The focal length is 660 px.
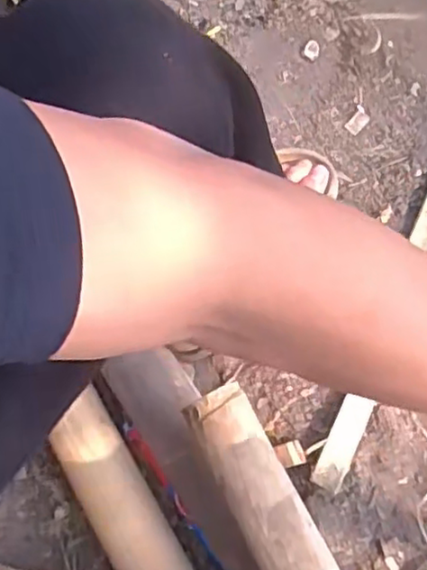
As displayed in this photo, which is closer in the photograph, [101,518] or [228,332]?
[228,332]

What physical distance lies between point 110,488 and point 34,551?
121mm

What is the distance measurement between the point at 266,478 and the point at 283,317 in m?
0.38

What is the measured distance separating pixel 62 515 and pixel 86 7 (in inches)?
22.92

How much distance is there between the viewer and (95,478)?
0.68 m

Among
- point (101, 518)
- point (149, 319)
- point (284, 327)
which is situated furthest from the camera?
point (101, 518)

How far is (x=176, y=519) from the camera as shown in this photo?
0.71 m

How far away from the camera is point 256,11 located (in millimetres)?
851

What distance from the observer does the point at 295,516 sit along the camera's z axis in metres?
0.57

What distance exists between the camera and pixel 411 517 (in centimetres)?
72.2

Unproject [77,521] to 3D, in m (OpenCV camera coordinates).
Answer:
(-0.137, 0.235, 0.708)

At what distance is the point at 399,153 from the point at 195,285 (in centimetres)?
66.4

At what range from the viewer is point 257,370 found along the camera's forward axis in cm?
75.0

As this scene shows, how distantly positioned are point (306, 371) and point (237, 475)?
0.34 m

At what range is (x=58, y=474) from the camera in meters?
0.72

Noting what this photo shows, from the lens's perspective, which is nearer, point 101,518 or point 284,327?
point 284,327

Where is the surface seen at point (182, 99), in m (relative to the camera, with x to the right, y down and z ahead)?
(-0.013, -0.078, 0.272)

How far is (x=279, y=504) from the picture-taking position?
56.8cm

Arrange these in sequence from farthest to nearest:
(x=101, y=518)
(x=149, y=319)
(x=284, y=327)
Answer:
1. (x=101, y=518)
2. (x=284, y=327)
3. (x=149, y=319)

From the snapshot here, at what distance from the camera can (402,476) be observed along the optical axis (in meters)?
0.73

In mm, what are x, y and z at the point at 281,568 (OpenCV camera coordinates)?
(56, 225, 562)

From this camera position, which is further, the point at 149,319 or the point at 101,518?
the point at 101,518

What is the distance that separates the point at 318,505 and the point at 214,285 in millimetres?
566
